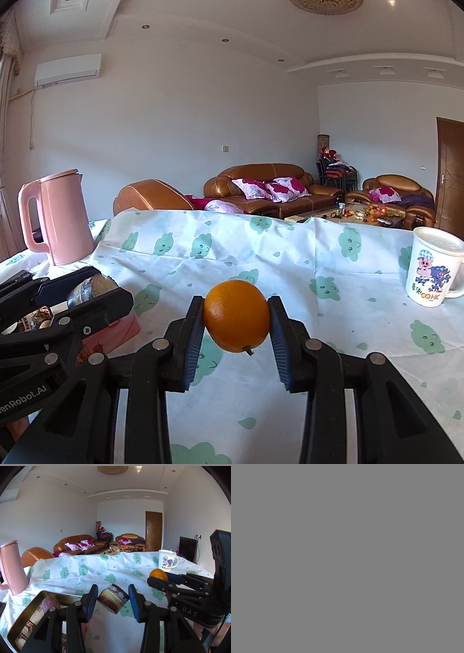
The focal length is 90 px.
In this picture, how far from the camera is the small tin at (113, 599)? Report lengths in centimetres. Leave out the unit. 9.4
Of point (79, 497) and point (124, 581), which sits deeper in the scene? point (79, 497)
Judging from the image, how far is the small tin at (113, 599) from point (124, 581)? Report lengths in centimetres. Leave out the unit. 23.4
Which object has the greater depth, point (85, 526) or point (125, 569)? point (85, 526)
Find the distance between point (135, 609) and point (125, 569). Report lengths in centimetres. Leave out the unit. 35.1
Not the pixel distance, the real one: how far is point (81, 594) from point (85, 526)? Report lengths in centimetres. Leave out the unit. 400.0
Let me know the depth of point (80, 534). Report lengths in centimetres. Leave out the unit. 338.3
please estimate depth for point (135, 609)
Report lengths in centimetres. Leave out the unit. 7.8
